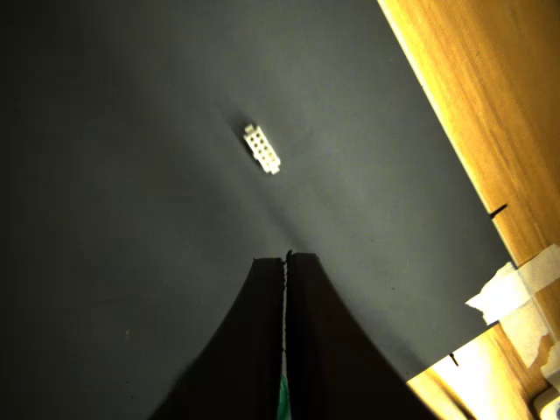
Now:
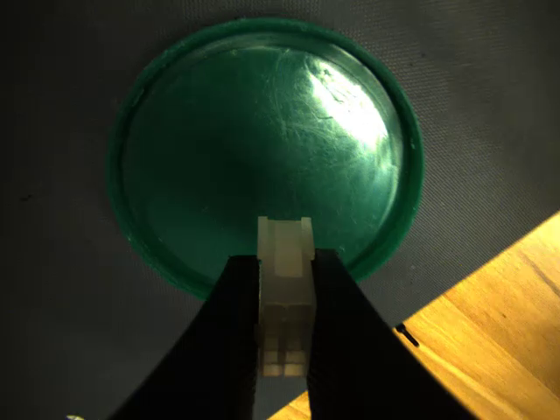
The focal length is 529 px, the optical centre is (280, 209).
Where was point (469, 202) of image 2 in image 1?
out of view
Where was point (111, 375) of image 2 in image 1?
out of view
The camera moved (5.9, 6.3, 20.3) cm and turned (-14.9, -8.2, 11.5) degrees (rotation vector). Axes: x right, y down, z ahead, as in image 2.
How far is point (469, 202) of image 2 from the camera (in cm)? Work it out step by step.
Match in image 1: out of view, so can't triangulate
Estimated depth ~ 19.0 cm
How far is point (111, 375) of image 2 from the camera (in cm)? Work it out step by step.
Match in image 1: out of view, so can't triangulate
Estimated depth ~ 21.5 cm
